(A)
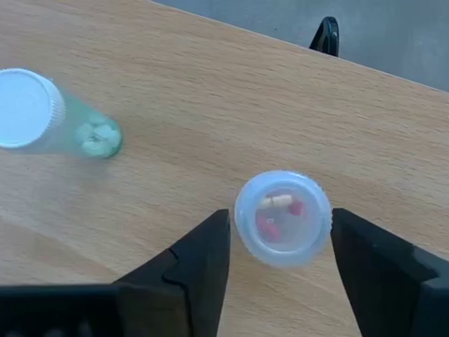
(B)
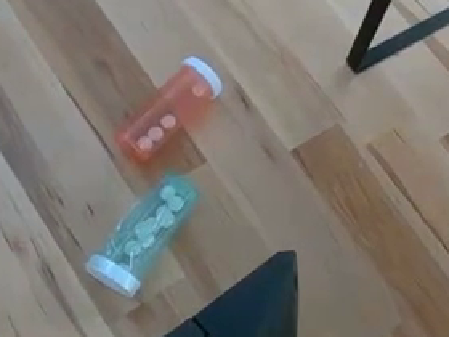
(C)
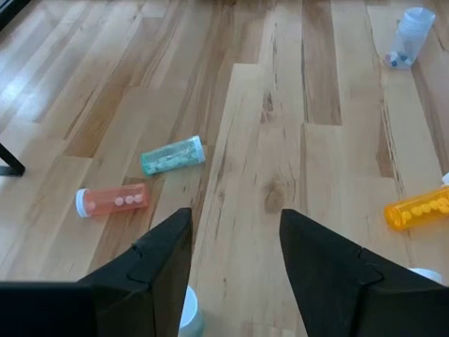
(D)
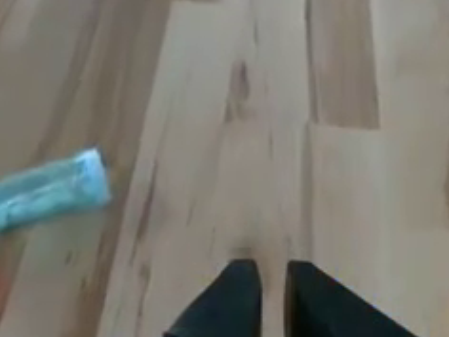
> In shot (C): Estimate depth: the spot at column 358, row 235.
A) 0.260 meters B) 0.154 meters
A
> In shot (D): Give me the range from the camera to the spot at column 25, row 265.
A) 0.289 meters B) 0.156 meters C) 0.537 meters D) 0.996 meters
A
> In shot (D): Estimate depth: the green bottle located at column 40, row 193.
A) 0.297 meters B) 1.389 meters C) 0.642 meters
A
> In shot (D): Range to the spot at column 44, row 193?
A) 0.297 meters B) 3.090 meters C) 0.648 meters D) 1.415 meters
A
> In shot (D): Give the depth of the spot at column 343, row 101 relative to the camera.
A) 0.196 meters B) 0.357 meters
B
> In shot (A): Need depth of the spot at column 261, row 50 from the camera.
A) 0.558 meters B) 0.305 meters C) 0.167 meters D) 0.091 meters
C
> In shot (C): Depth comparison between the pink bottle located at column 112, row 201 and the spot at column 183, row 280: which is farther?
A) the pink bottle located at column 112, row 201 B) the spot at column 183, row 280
A
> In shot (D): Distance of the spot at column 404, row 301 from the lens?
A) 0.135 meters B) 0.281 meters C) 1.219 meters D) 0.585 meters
B
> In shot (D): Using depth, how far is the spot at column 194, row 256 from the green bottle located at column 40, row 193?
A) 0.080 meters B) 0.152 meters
A
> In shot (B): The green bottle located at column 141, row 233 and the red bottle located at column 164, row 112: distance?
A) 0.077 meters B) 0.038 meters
A
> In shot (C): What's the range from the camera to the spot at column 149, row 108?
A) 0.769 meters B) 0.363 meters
B
